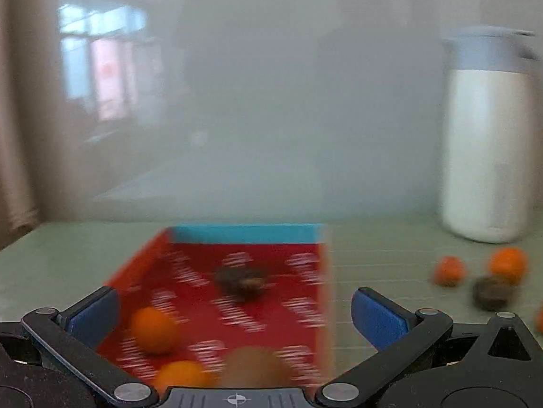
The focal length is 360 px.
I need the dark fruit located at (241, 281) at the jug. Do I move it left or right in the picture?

Right.

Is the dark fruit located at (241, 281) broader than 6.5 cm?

No.

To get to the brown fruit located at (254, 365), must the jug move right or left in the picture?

Left.

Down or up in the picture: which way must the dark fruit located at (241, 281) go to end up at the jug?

Up.

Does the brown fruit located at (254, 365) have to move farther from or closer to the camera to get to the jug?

Farther.

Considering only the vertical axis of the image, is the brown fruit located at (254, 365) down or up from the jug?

Down.

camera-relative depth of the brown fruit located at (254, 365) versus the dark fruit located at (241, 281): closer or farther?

Closer.

